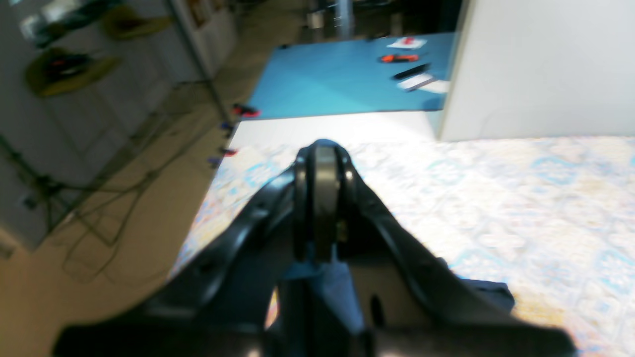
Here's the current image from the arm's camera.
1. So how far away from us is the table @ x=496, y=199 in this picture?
61.8 cm
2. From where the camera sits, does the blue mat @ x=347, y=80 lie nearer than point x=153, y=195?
yes
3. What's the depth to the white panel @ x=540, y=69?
59.1 cm
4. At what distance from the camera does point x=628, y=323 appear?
41.8 cm
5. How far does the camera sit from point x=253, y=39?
309.5 cm
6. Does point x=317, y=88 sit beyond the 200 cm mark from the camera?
no
